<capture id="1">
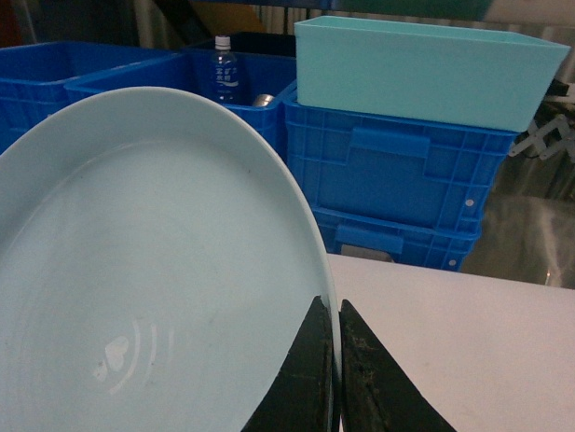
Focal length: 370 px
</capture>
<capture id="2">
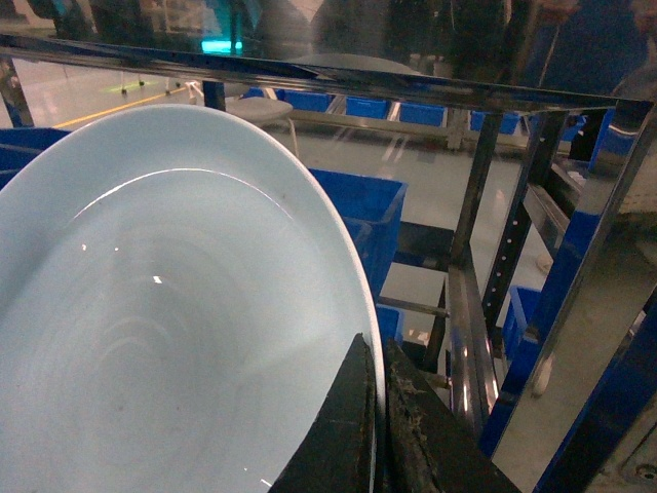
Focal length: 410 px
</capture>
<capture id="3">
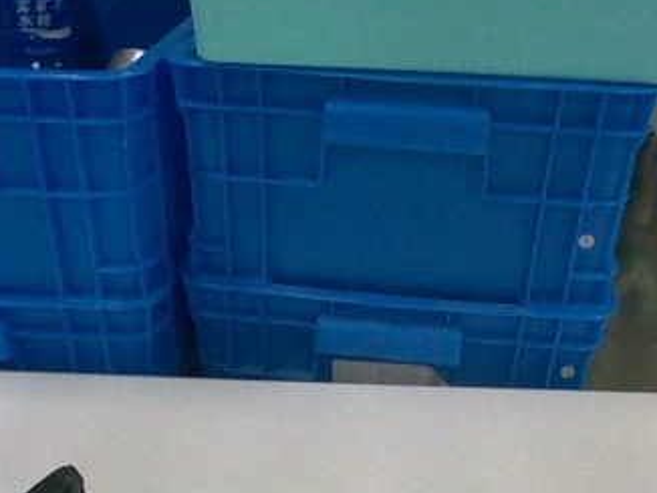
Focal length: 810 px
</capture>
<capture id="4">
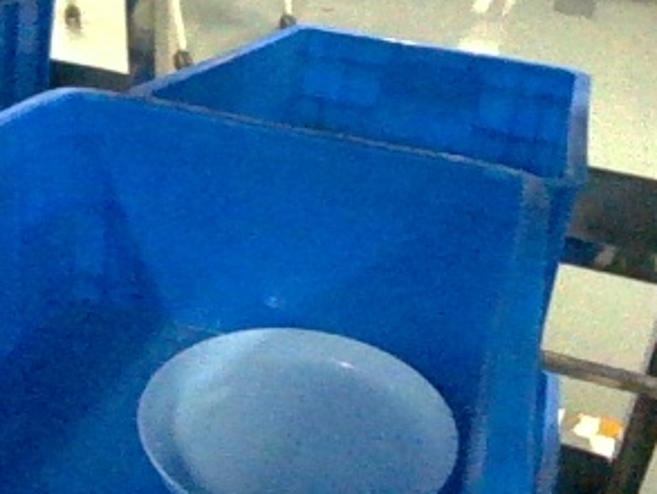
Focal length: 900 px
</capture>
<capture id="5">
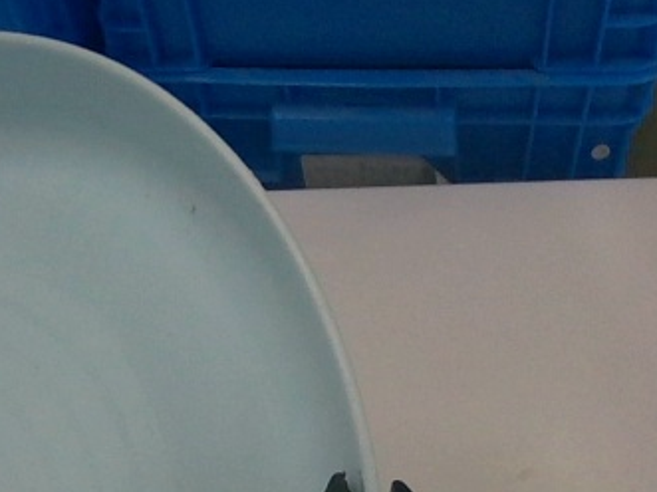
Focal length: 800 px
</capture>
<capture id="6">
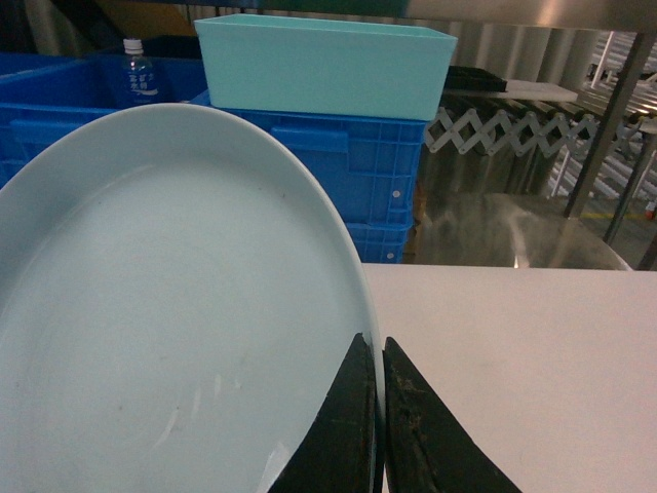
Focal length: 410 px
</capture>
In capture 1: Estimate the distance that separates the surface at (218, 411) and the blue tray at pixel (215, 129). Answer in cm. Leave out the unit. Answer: 9
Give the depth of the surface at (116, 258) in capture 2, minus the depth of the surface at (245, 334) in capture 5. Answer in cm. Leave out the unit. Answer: 3
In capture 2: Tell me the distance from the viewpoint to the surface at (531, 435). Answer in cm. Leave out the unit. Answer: 26
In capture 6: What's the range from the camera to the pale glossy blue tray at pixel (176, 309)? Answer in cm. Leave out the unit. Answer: 13
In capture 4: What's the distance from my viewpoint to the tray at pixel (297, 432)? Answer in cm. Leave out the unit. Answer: 55
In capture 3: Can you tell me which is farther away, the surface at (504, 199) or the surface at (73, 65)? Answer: surface at (73, 65)
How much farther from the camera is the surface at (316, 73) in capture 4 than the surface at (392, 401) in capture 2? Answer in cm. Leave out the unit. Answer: 94
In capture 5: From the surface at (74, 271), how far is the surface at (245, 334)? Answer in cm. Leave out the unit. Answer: 4
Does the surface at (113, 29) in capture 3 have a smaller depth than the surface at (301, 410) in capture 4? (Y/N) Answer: N
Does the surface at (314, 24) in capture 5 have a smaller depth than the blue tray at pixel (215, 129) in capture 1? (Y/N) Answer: N
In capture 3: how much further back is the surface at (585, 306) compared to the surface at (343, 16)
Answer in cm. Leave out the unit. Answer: 8
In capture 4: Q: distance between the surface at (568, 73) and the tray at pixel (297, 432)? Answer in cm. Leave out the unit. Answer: 58
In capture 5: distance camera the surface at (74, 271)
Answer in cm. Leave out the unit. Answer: 13
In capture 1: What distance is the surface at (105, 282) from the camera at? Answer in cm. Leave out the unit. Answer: 14
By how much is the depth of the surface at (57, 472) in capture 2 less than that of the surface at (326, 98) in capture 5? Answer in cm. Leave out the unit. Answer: 32
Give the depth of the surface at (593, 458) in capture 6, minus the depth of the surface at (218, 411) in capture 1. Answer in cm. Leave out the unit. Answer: 27
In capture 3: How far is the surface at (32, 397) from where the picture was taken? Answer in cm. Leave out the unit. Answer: 54
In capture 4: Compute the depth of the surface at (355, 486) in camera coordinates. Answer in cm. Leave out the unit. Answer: 51
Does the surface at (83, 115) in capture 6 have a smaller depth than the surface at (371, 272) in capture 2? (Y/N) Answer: Y
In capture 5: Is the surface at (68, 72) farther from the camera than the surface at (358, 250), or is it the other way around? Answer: surface at (358, 250)
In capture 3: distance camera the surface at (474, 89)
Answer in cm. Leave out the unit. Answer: 50
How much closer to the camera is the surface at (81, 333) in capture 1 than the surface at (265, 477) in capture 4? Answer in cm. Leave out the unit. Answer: 37
